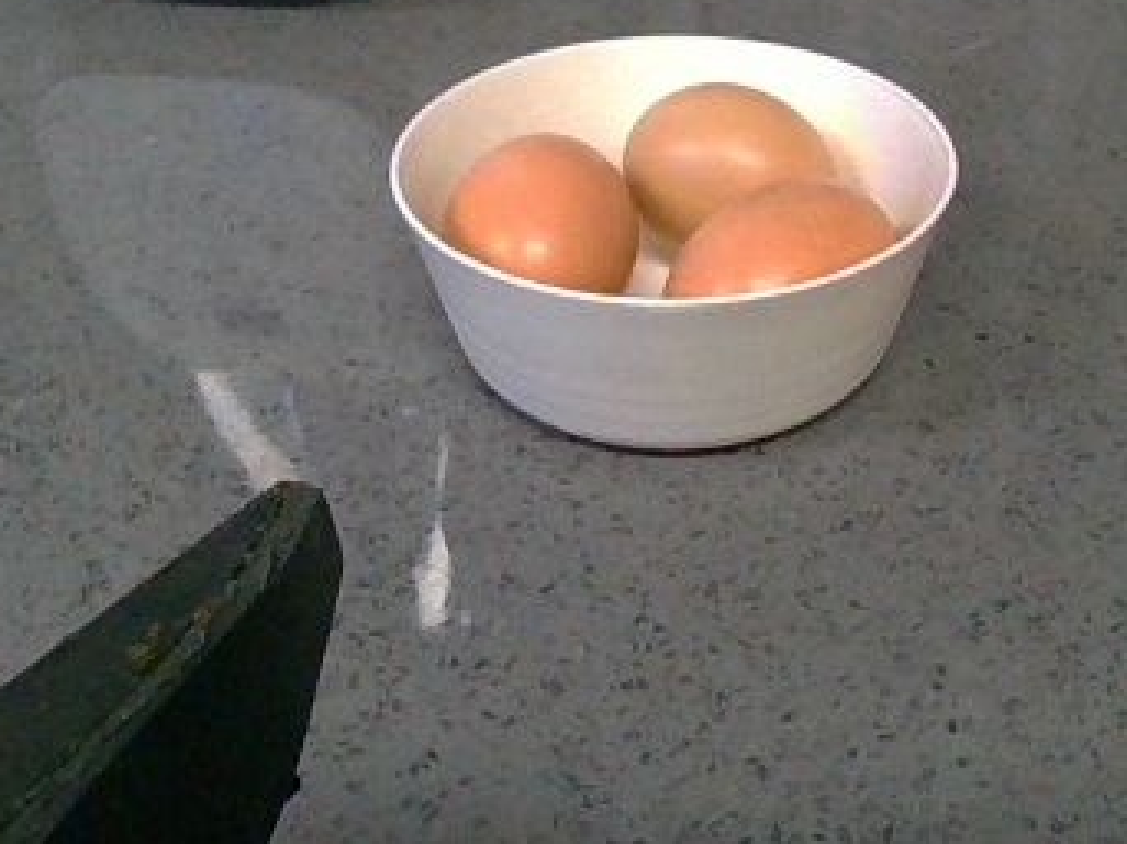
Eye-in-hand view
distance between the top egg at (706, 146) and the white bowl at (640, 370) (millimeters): 69
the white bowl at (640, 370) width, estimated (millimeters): 96
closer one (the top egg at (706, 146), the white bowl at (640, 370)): white bowl
